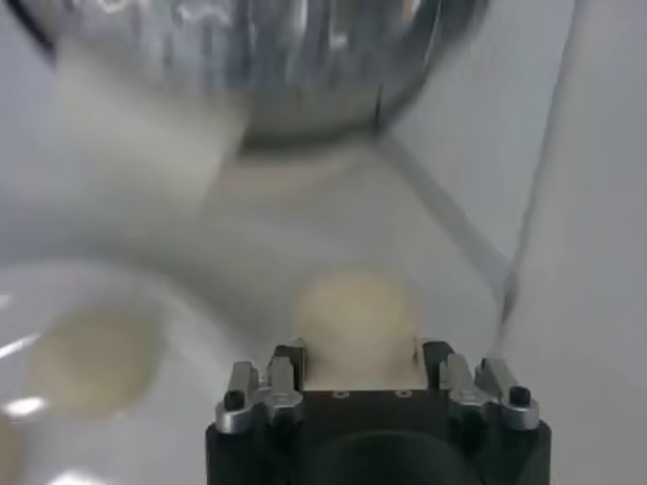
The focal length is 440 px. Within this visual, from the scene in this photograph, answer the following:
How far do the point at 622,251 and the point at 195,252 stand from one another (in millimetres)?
353

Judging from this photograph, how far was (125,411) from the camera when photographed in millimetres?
319

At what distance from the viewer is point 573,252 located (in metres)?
0.395

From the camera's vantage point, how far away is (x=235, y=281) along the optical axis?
360mm

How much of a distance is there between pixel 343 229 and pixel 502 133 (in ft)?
0.696

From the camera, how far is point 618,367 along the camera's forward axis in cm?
31.7

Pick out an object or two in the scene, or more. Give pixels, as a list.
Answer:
- pale dome [355, 313]

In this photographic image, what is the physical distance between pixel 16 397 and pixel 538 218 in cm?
48.0

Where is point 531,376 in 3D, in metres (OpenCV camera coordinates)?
(0.194, 0.124, 0.391)

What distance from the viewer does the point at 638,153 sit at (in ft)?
1.206

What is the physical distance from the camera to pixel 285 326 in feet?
1.192

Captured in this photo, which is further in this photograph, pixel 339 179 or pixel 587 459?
pixel 339 179

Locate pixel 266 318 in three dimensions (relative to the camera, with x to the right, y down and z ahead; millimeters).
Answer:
(-46, 63, 360)

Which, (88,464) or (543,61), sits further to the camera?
(543,61)

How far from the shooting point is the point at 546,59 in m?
0.488

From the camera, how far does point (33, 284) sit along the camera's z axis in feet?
1.045

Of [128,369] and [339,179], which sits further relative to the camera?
[339,179]

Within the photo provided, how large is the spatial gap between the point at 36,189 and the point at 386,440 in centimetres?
33.4
